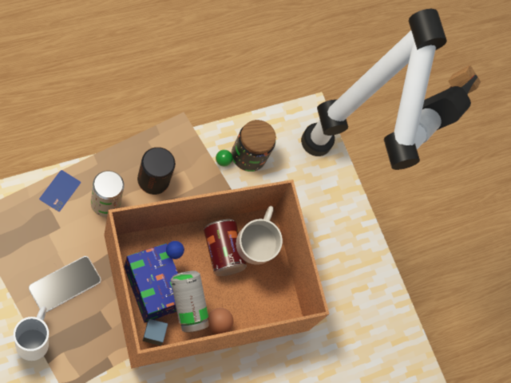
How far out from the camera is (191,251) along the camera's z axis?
2094 mm

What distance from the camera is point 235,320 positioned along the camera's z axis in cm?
206.1

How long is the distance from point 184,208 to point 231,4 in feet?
5.269

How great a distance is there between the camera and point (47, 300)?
1988mm

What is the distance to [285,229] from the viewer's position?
211.4cm

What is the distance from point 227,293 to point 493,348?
1.441 meters

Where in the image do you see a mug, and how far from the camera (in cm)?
[32,337], 196.0 cm

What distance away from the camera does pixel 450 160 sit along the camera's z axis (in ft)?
11.169

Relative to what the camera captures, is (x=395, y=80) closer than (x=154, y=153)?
No

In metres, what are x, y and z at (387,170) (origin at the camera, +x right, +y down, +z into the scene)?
(0.469, -0.075, 3.339)

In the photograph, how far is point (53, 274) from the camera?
201.0 cm

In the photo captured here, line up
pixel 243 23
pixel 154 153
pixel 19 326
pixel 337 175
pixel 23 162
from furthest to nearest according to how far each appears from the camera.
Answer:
1. pixel 243 23
2. pixel 23 162
3. pixel 337 175
4. pixel 154 153
5. pixel 19 326

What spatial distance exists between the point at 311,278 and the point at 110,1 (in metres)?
1.728

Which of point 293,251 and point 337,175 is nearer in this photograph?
point 293,251

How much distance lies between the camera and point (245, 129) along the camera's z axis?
2.097m

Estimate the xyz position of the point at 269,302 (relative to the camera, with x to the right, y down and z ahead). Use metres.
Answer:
(0.031, 0.246, 2.091)

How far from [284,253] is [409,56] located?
55.5 centimetres

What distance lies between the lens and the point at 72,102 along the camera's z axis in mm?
3186
